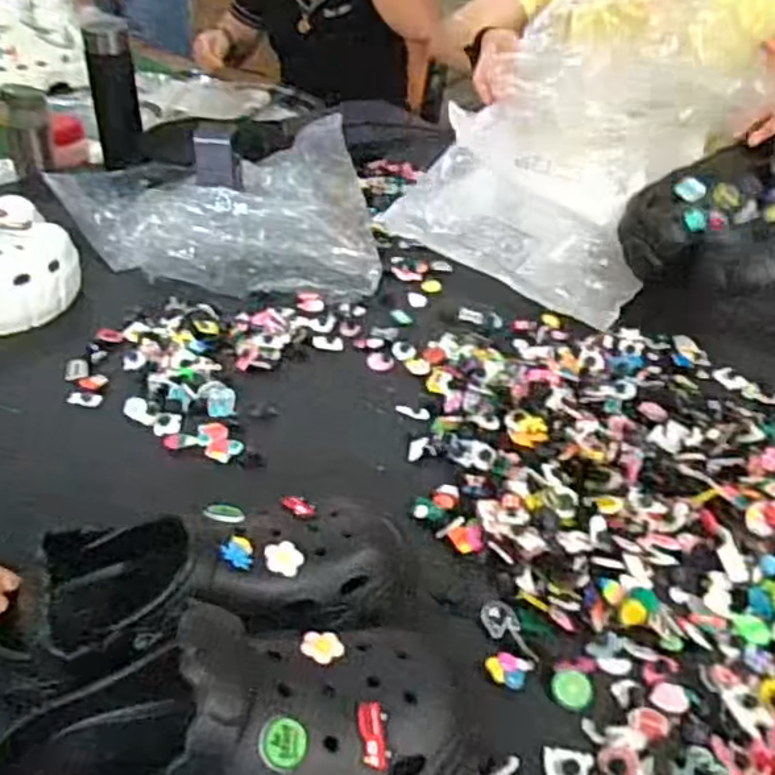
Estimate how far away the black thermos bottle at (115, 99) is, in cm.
114.3
